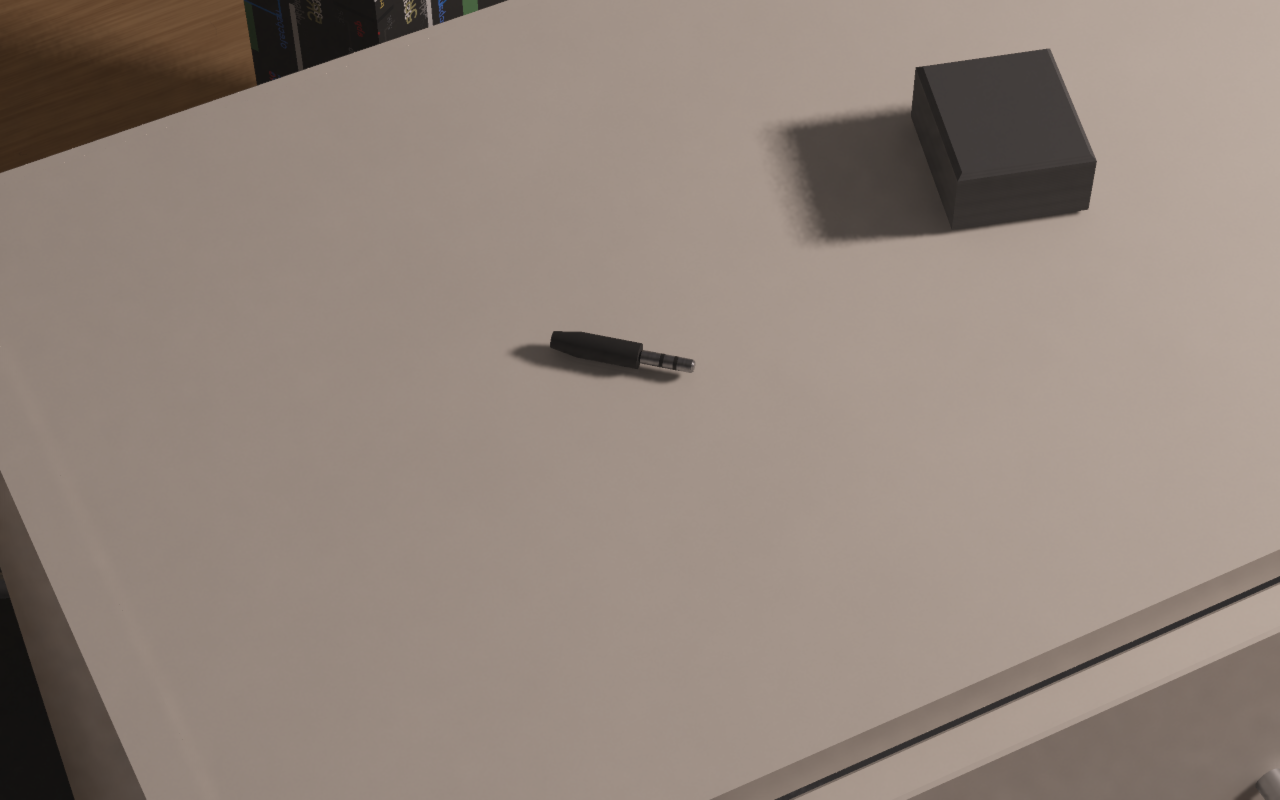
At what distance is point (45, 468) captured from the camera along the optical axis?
0.665 m

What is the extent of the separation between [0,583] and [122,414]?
382mm

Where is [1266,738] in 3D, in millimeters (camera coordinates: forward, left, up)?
(694, -159, -86)

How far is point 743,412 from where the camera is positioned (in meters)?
0.676

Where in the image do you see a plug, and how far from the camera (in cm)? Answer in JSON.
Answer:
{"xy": [615, 351], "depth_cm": 68.0}

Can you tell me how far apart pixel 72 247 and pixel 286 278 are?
5.8cm

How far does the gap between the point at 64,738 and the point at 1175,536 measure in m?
0.375

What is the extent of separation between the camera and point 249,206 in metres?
0.721

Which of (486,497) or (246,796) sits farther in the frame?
(486,497)

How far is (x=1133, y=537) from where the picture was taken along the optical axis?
65.1 centimetres

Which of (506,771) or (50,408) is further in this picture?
(50,408)

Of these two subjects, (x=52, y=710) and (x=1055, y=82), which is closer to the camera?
(x=1055, y=82)

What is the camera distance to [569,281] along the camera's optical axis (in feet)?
2.307

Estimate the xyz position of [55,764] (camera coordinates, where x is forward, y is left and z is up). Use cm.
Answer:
(102.2, 21.8, -13.6)

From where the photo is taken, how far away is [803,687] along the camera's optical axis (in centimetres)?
62.5

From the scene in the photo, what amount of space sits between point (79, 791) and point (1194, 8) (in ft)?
1.409

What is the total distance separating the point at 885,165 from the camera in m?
0.728

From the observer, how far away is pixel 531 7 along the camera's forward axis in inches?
30.24
